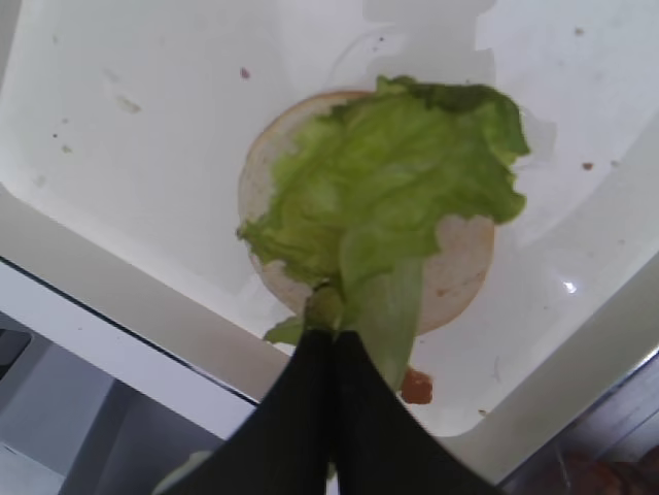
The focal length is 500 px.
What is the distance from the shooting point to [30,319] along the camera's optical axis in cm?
24.4

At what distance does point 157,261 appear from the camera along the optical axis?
0.212 m

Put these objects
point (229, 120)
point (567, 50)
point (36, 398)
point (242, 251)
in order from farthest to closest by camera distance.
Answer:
point (36, 398) > point (242, 251) > point (229, 120) > point (567, 50)

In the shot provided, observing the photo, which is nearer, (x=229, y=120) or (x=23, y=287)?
(x=229, y=120)

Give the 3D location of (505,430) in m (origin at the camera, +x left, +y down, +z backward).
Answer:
(-0.069, 0.080, -0.204)

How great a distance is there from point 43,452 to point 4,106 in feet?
1.052

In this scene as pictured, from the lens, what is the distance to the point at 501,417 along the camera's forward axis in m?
0.207

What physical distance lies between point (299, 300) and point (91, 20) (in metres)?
0.123

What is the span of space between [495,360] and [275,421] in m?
0.146

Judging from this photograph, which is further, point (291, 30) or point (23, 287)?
point (23, 287)

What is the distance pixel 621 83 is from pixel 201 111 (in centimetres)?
13.8

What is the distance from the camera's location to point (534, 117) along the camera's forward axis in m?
0.163

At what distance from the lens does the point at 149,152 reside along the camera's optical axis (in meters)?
0.192

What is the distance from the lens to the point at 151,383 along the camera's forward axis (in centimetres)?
24.8

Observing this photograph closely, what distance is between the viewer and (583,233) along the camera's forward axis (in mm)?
175

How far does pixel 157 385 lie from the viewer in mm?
248

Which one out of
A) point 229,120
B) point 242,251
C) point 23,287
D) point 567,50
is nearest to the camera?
point 567,50

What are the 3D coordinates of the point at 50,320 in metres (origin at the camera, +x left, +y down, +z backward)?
(0.134, 0.042, -0.242)

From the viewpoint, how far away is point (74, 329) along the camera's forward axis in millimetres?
242

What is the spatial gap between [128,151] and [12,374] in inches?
13.00

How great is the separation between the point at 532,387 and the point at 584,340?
2.8cm

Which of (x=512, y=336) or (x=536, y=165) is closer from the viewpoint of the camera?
(x=536, y=165)

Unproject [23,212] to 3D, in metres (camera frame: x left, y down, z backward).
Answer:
(0.128, -0.008, -0.209)
